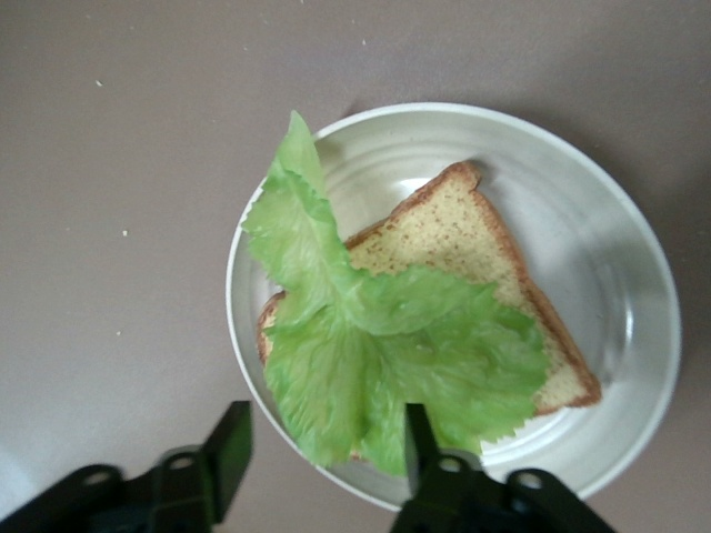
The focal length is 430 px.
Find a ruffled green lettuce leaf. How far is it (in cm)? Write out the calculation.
Pixel: (378, 344)
Opposite edges: (249, 239), (479, 441)
Apparent span = √((479 − 249)² + (441 − 239)²) = 306 px
Actual span ≈ 13.3 cm
Distance from the camera = focal length × actual span ÷ apparent span = 430 × 13.3 ÷ 306 = 18.7 cm
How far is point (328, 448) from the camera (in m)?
0.189
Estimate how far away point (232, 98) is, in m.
0.220
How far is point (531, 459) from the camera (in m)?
0.195
